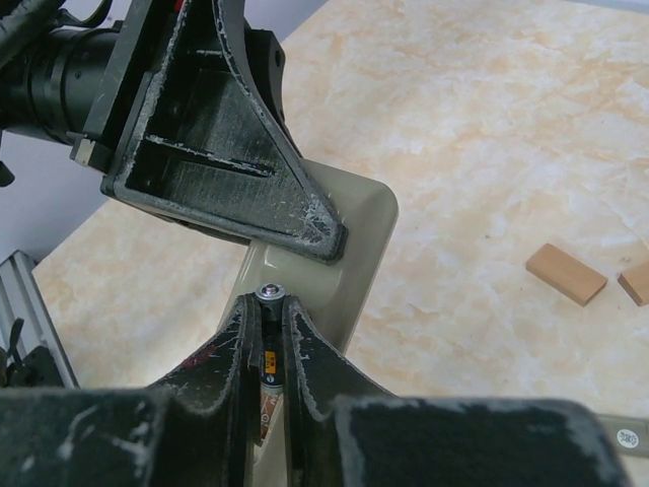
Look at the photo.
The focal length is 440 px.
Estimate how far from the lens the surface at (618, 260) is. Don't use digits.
thirty-six centimetres
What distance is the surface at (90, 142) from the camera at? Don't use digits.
fifteen centimetres
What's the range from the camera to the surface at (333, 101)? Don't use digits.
fifty-seven centimetres
